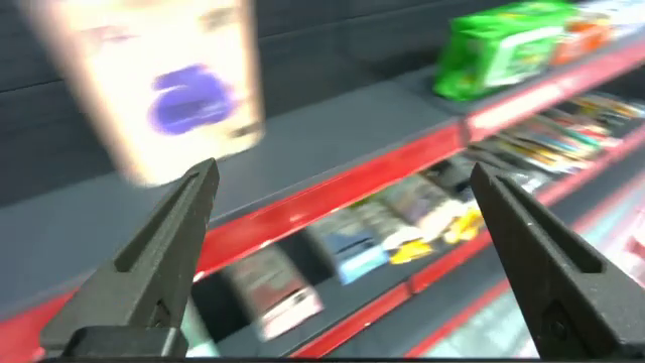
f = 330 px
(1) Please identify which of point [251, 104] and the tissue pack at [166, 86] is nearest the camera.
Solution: The tissue pack at [166, 86] is in front.
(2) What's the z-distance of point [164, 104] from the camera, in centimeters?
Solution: Somewhere near 31.8 cm.
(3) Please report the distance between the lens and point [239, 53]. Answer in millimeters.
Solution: Point [239, 53] sits about 329 mm away.
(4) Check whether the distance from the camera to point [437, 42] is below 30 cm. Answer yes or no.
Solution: no
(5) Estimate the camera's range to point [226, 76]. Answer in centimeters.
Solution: Roughly 33.3 cm.
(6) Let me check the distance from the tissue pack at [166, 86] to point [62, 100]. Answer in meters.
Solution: Looks like 0.282 m.
